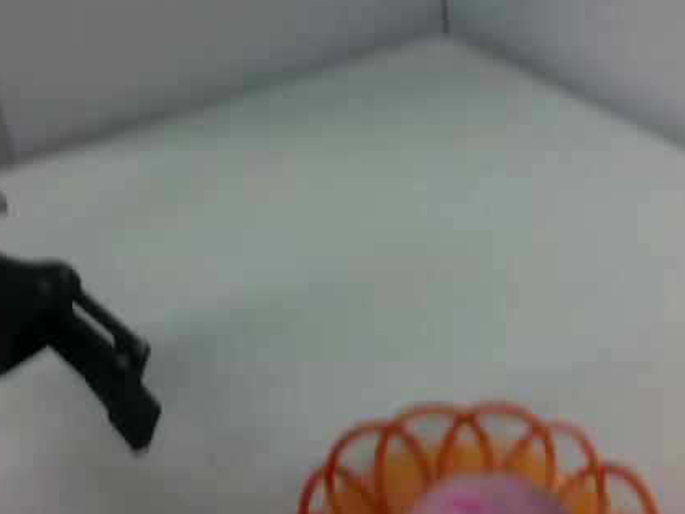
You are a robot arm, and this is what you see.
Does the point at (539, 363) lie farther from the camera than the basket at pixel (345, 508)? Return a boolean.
true

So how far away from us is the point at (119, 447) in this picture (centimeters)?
46.9 centimeters

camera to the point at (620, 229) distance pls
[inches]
22.2 inches

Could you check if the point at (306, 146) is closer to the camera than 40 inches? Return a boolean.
true

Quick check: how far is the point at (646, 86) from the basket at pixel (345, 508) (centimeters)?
40.0 centimeters

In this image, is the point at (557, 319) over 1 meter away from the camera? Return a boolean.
false

